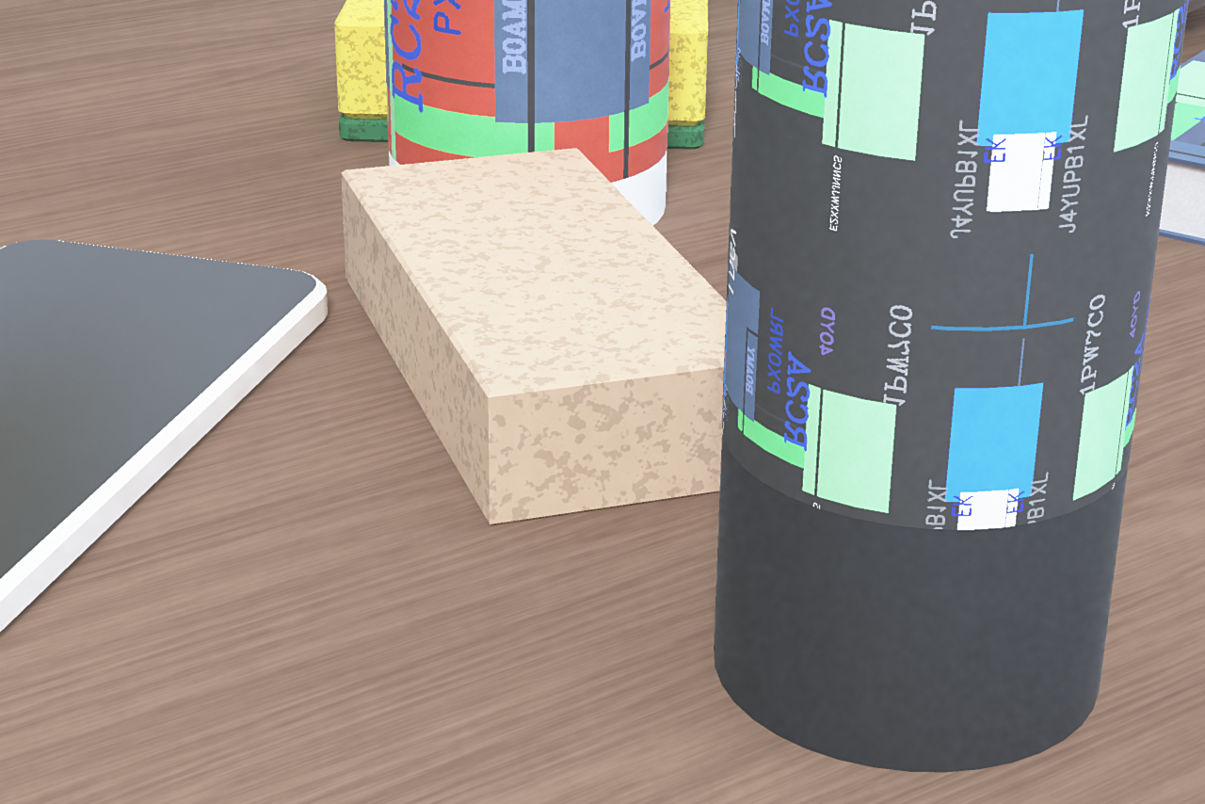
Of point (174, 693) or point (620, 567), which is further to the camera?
point (620, 567)

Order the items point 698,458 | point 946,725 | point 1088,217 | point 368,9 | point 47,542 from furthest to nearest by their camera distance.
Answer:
point 368,9 > point 698,458 > point 47,542 > point 946,725 > point 1088,217

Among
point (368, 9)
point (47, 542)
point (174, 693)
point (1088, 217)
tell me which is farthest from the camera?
point (368, 9)

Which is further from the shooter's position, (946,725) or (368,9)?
(368,9)

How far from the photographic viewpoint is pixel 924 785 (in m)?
0.31

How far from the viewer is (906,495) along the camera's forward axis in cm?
29.6

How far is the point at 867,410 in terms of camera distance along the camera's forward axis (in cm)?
29.2

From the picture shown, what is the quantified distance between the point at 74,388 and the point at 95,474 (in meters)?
0.04

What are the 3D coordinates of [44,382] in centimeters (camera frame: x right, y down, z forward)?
(-10.6, -0.4, 41.2)

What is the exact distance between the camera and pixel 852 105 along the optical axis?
27.7 cm

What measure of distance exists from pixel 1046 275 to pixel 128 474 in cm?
17.4

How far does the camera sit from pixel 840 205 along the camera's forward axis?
283 millimetres

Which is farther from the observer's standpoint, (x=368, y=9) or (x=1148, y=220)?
(x=368, y=9)

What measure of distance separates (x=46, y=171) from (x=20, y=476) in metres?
0.18

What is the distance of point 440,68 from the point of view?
484 millimetres

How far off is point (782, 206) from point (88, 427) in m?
0.16

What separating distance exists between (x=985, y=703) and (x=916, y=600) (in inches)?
0.81

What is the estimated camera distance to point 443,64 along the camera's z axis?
483mm

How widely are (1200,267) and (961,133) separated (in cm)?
23.8

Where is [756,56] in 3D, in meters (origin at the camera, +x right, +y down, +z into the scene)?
(0.020, -0.046, 0.289)

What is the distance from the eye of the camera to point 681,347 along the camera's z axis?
386 millimetres

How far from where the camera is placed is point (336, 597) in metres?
0.36

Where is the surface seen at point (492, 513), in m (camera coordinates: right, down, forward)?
(-0.019, 0.019, 0.378)
